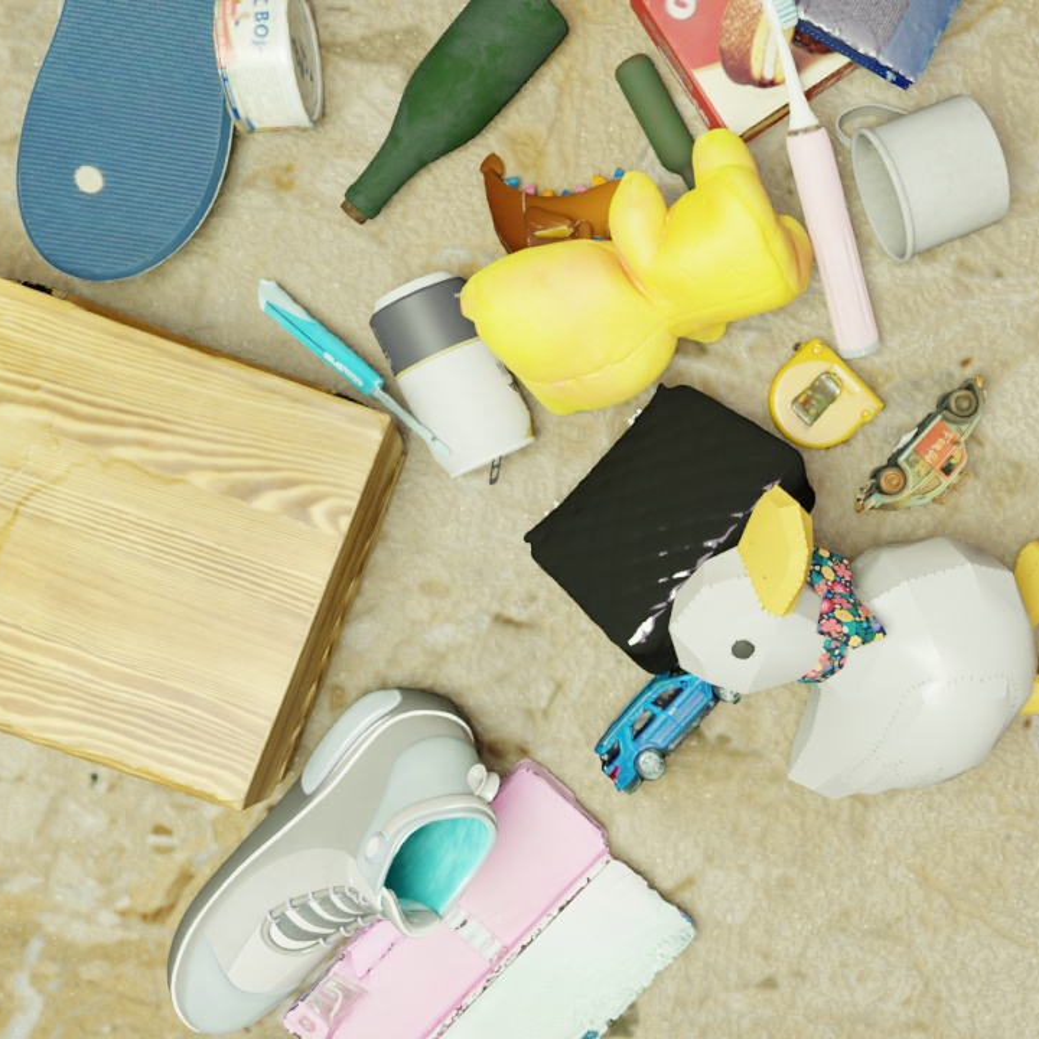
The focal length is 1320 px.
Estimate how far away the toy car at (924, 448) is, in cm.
82.4
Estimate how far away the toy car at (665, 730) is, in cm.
82.8
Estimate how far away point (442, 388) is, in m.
0.77
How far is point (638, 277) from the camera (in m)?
0.73
